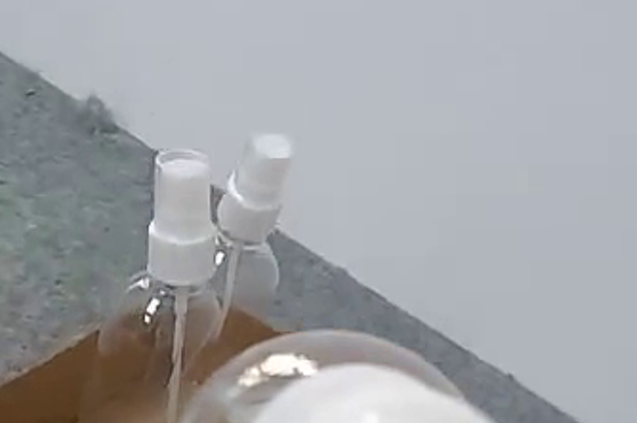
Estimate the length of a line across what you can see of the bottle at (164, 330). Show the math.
Physical size: about 3.6 cm
Edges: (111, 313), (205, 344)
Size in the image = sqrt((205 - 111)^2 + (344 - 313)^2) = 99 px
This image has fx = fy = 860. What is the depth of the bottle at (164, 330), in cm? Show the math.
Depth = focal length * physical size / size in the image = 860 * 3.6 / 99 = 31.3 cm
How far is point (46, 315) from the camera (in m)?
0.426
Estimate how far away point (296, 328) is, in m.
0.494
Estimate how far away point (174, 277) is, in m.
0.294
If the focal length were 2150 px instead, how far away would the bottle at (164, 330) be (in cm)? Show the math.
Depth = focal length * physical size / size in the image = 2150 * 3.6 / 99 = 78.2 cm
